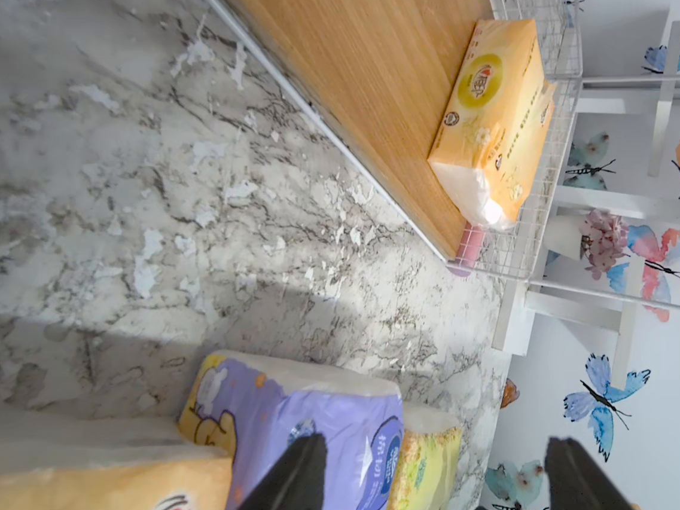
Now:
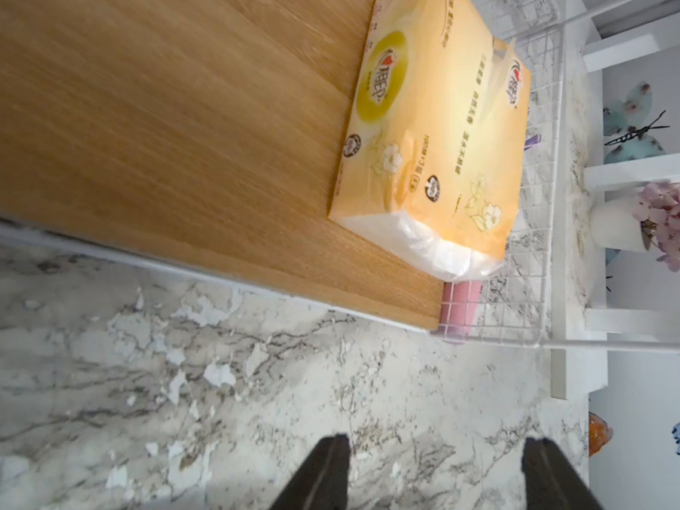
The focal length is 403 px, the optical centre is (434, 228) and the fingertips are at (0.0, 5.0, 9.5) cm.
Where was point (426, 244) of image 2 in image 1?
[485, 195]
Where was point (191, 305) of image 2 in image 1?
[354, 187]
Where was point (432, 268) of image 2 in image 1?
[477, 213]
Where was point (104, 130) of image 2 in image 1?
[361, 70]
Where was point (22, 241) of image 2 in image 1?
[311, 119]
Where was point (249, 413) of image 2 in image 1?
[361, 267]
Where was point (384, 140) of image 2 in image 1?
[479, 123]
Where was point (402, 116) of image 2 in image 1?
[495, 112]
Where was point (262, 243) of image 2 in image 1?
[399, 163]
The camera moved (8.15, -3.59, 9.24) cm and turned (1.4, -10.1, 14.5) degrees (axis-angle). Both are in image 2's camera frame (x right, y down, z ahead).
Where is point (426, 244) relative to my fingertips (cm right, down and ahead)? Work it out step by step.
Match in image 1: (485, 195)
Lens distortion: small
Corrected for the turn = (485, 195) rotated by (-1.4, 10.1, -14.5) degrees = (549, 182)
Disparity in x = 549 − 426 = 123 px
Pixels from centre = 549 − 434 = 115 px
Depth = (focal length × move right − pixels from centre × move ahead) ÷ disparity = (403 × 8.15 − 115 × 9.24) ÷ 123 = (3284.45 − 1062.6) ÷ 123 = 2221.85 ÷ 123 = 18.1 cm
Right of the camera = (x − centre x) × depth ÷ focal length = (426 − 434) × 18.1 ÷ 403 = -0.4 cm
Down from the camera = (y − centre y) × depth ÷ focal length = (244 − 228) × 18.1 ÷ 403 = 0.7 cm
From the fingertips = (right, down, depth) − fingertips = (-0.4, 0.7, 18.1) − (0.0, 5.0, 9.5) = (-0.4, -4.3, 8.6) cm
Would the fingertips close on that exact spot? no
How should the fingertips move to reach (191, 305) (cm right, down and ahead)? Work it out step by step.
Match in image 1: (354, 187)
Lens distortion: small
Corrected for the turn = (354, 187) rotated by (-1.4, 10.1, -14.5) degrees = (419, 210)
Disparity in x = 419 − 191 = 228 px
Pixels from centre = 419 − 434 = -15 px
Depth = (focal length × move right − pixels from centre × move ahead) ÷ disparity = (403 × 8.15 − (-15) × 9.24) ÷ 228 = (3284.45 − (-138.6)) ÷ 228 = 3423.05 ÷ 228 = 15.0 cm
Right of the camera ≈ -9.1 cm
Down from the camera ≈ 2.7 cm
From the fingertips = (right, down, depth) − fingertips = (-9.1, 2.7, 15.0) − (0.0, 5.0, 9.5) = (-9.1, -2.3, 5.5) cm
Would the fingertips close on that exact spot? no
